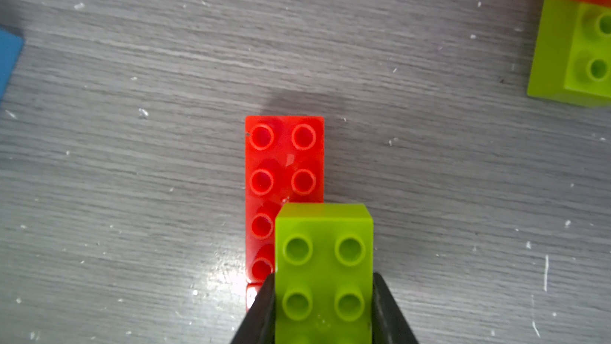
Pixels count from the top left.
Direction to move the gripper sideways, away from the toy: right.
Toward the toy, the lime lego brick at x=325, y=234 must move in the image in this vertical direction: up.
